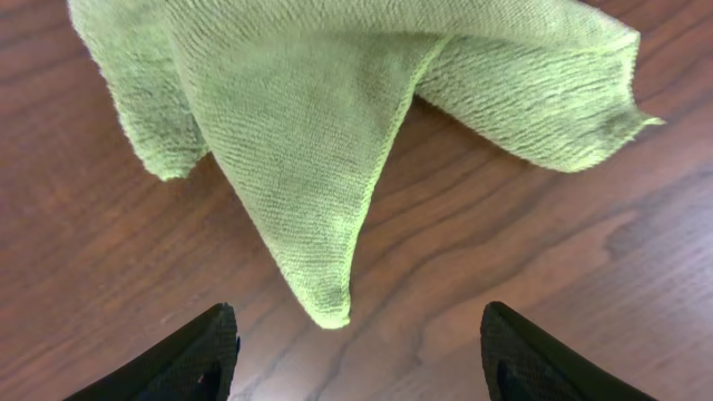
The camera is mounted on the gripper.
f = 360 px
(1) Alignment to the cloth seen at (271, 82), two components please: lateral and vertical.
Solution: For the TCP to aim directly at the cloth seen at (271, 82), the required in-plane correction is 3.0 centimetres to the left and 5.5 centimetres up.
(2) Measured only along the gripper's pointing direction, how far away from the fingertips is the cloth seen at (271, 82)?
Solution: Counting only the direction the gripper points, the cloth seen at (271, 82) is ahead of the jaw tips by 6.2 centimetres.
